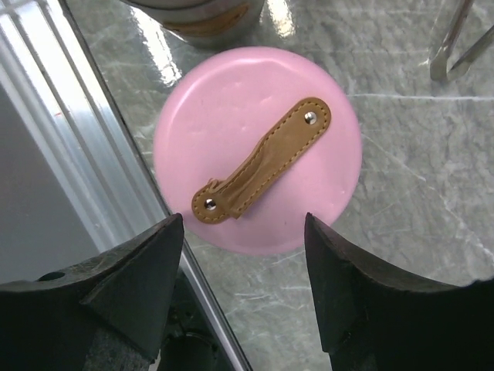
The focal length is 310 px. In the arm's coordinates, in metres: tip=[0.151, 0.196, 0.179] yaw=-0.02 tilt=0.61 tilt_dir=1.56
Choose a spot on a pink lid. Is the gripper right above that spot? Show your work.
Pink lid: pixel (232, 98)
Spot straight below the gripper: (242, 217)
Error right in the image ≈ -0.003 m
Error up in the image ≈ 0.058 m
Image right, in the arm's axes = (cos(yaw), sin(yaw)) = (cos(-0.02), sin(-0.02)) = (1.000, -0.020)
Image up, in the arm's axes = (-sin(yaw), cos(yaw)) = (0.020, 1.000)
Move = error right × image right + error up × image up = -0.003 × (1.000, -0.020) + 0.058 × (0.020, 1.000) = (-0.002, 0.058) m
New position = tip + move = (0.151, 0.196) + (-0.002, 0.058) = (0.149, 0.254) m
Length of the move = √((-0.002)² + 0.058²) = 0.058 m
Lined up (within 0.02 m)? 0.058 ≥ 0.02, so no
